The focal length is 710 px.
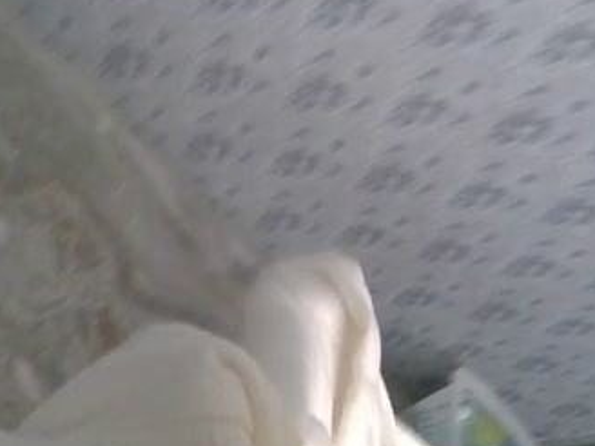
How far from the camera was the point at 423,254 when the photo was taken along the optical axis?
0.757 meters

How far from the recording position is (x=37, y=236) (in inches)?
20.92

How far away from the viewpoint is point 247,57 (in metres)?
0.606

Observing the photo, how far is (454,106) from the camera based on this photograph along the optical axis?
61.5 centimetres

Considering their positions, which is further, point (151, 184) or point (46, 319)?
point (151, 184)

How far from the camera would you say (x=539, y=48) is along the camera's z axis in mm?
564

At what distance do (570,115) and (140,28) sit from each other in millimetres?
364

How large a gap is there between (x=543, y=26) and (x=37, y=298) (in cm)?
42.9

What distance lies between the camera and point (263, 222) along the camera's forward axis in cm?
75.6

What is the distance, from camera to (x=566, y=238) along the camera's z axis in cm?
71.0

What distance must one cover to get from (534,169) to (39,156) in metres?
0.428

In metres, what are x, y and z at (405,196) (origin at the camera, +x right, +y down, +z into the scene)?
(0.103, -0.025, 0.701)

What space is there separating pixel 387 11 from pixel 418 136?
12.7cm

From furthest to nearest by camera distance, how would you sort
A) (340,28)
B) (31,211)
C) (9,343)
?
(340,28) > (31,211) > (9,343)

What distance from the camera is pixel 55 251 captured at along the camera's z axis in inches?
21.36

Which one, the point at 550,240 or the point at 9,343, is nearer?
the point at 9,343

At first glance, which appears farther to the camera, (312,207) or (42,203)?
(312,207)

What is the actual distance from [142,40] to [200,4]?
2.62 inches

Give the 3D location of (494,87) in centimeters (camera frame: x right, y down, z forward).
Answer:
(15.9, -11.0, 59.6)

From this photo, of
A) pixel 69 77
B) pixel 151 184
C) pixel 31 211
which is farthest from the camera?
pixel 151 184

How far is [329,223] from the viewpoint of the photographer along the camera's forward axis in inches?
29.31

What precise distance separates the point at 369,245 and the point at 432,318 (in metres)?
0.140

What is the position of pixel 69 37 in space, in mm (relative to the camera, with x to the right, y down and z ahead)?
(-201, -164, 614)
